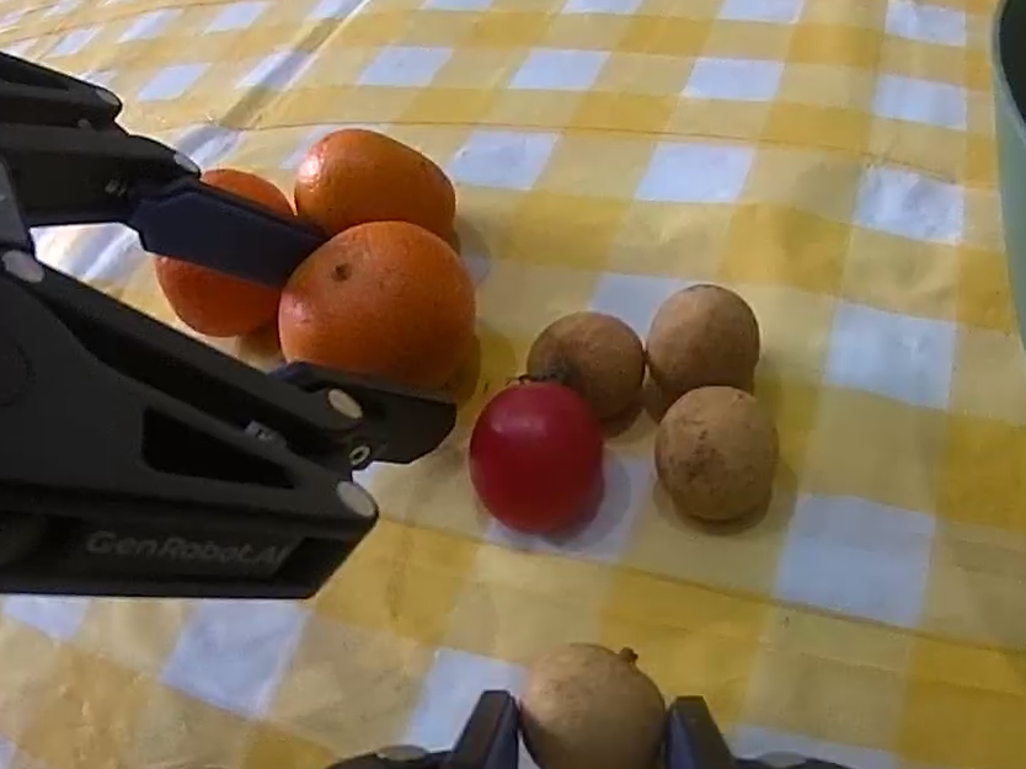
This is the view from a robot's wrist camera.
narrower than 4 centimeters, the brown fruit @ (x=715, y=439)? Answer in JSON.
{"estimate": true}

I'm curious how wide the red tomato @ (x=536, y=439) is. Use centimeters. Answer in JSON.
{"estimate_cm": 2.7}

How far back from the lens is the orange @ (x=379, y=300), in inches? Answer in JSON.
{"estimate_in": 7.5}

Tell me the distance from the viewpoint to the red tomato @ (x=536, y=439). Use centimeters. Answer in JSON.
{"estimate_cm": 18.3}

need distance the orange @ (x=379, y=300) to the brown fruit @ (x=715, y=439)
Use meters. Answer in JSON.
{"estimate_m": 0.076}

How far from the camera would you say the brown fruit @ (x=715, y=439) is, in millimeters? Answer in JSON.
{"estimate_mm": 178}

